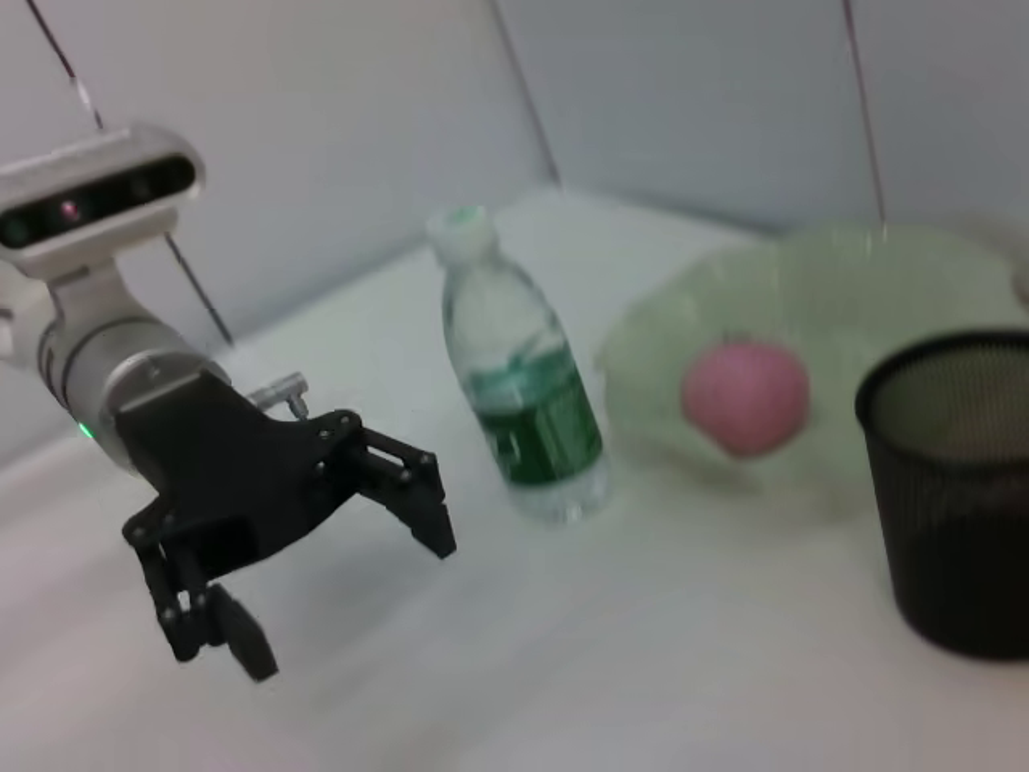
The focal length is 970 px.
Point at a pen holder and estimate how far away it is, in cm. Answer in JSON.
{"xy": [957, 483], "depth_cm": 33.0}
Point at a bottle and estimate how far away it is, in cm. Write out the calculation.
Position in the image: (523, 388)
Edge pixels: (460, 387), (567, 344)
Size in the image = √((567 - 460)² + (387 - 344)²) = 115 px
Actual size ≈ 5.9 cm
Depth = focal length · actual size / size in the image = 970 · 5.9 / 115 = 49.8 cm
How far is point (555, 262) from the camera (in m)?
0.81
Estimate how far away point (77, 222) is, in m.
0.39
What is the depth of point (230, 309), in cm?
89.8
